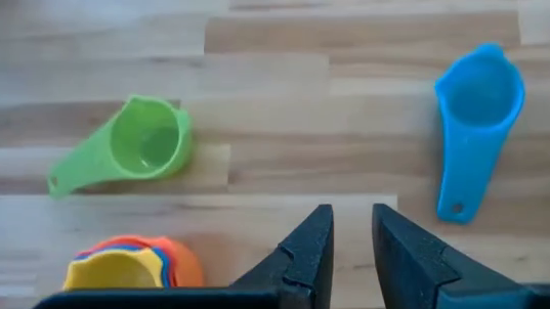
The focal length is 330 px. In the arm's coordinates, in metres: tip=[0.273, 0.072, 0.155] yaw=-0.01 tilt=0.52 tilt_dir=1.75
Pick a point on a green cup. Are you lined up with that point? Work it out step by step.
Green cup: pixel (137, 149)
Where the gripper would land: (359, 213)
Offset right in the image ≈ -0.193 m
Offset up in the image ≈ 0.055 m
Image right, in the arm's axes = (cos(yaw), sin(yaw)) = (cos(-0.01), sin(-0.01)) = (1.000, -0.010)
Image up, in the arm's axes = (-sin(yaw), cos(yaw)) = (0.010, 1.000)
Move = offset right × image right + offset up × image up = -0.193 × (1.000, -0.010) + 0.055 × (0.010, 1.000) = (-0.192, 0.057) m
Goal = tip + move = (0.273, 0.072) + (-0.192, 0.057) = (0.081, 0.129) m
Distance to move = √((-0.192)² + 0.057²) = 0.200 m
Lined up (within 0.02 m)? 0.200 ≥ 0.02, so no
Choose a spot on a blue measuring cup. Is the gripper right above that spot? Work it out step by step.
Blue measuring cup: pixel (478, 88)
Where the gripper would land: (359, 213)
Offset right in the image ≈ 0.096 m
Offset up in the image ≈ 0.099 m
Image right, in the arm's axes = (cos(yaw), sin(yaw)) = (cos(-0.01), sin(-0.01)) = (1.000, -0.010)
Image up, in the arm's axes = (-sin(yaw), cos(yaw)) = (0.010, 1.000)
Move = offset right × image right + offset up × image up = 0.096 × (1.000, -0.010) + 0.099 × (0.010, 1.000) = (0.097, 0.098) m
Goal = tip + move = (0.273, 0.072) + (0.097, 0.098) = (0.370, 0.170) m
Distance to move = √(0.097² + 0.098²) = 0.138 m
Lined up (within 0.02 m)? 0.138 ≥ 0.02, so no
